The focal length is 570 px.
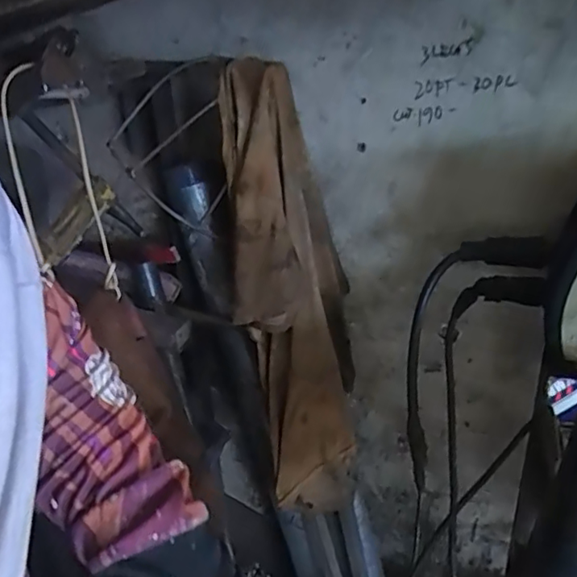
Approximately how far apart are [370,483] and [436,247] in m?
0.55

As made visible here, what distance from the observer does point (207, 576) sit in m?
0.33

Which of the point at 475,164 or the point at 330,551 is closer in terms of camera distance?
the point at 475,164

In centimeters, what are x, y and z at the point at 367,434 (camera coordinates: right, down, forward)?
(14.9, 27.7, 107.4)

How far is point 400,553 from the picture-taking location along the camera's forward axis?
1202 mm

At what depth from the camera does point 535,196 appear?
33.22 inches

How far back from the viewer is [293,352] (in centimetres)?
85.9

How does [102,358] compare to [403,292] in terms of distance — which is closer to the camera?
[102,358]

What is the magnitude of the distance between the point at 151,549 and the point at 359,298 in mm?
690

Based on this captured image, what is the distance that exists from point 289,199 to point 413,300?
0.32 metres

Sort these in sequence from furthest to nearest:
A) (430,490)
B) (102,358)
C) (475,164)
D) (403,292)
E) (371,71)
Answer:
1. (430,490)
2. (403,292)
3. (475,164)
4. (371,71)
5. (102,358)

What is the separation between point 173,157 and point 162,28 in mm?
196

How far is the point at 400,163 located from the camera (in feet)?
2.79

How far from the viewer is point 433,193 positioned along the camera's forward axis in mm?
875

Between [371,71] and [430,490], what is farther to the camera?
[430,490]

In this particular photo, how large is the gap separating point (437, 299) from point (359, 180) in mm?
225

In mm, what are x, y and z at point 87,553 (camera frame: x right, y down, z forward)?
(-123, 162, 347)

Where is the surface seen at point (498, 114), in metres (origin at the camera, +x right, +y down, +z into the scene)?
(0.298, -0.248, 0.806)

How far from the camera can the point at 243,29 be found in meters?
0.81

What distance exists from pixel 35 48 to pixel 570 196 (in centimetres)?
70.0

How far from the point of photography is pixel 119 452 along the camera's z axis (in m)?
0.36

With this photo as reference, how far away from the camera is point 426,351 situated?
96.7 centimetres

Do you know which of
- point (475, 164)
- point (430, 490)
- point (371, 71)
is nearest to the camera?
point (371, 71)
